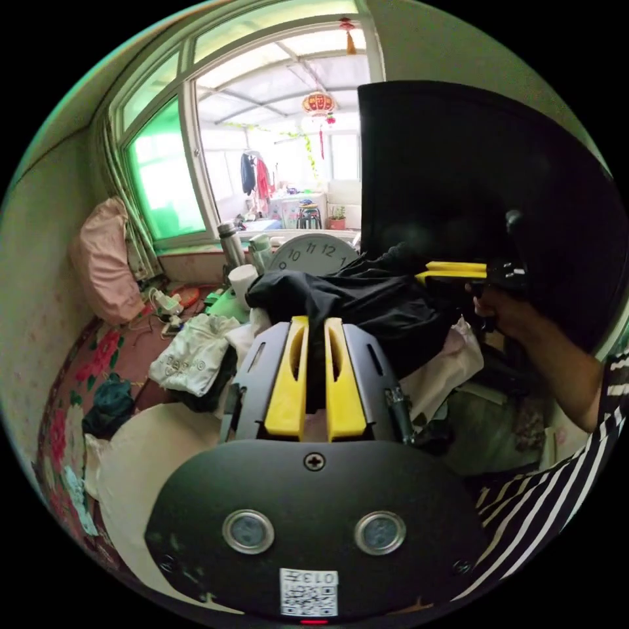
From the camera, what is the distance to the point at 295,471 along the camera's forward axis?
44 millimetres

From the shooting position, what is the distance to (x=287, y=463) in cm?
4.6

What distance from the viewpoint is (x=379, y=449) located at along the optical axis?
49 mm

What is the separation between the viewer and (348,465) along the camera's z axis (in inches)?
1.78

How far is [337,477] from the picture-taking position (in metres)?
0.042

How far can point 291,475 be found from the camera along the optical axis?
0.043 m

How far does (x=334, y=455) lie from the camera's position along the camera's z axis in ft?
0.158

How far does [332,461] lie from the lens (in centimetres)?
4.7

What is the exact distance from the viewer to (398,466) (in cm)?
4.3
